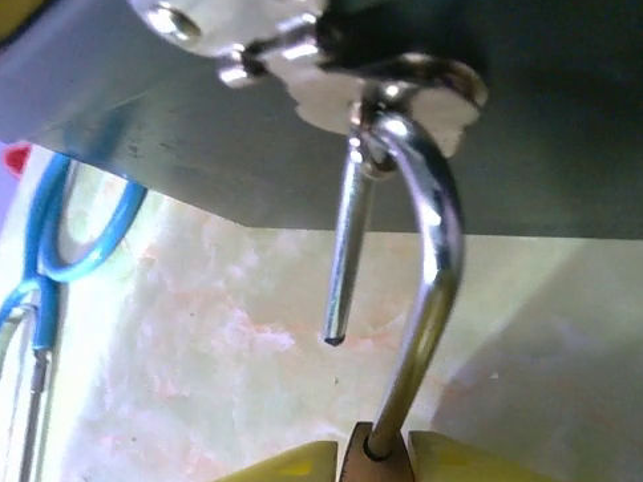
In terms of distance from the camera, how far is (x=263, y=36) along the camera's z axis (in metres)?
0.050

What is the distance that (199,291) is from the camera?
0.619ft

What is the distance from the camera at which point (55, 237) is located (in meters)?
0.327

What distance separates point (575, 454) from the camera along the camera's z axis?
0.083m

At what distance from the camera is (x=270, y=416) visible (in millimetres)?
142

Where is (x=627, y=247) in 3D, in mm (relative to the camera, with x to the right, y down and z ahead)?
(54, 1, 87)

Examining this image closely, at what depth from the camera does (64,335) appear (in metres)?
0.274

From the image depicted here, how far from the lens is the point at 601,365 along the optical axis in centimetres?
8.5

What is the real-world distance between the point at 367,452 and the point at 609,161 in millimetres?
57

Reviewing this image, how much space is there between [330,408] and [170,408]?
77mm

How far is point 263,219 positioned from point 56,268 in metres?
0.192

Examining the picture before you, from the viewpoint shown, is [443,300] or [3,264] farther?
[3,264]

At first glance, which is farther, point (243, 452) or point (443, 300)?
point (243, 452)

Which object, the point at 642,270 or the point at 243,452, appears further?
the point at 243,452

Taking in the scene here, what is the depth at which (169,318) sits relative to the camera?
0.654 feet

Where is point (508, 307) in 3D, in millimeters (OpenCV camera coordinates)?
(37, 13, 101)

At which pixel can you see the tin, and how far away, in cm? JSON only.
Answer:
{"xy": [626, 86], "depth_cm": 4.9}

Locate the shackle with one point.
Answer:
(429, 272)

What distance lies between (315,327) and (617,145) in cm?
9.6
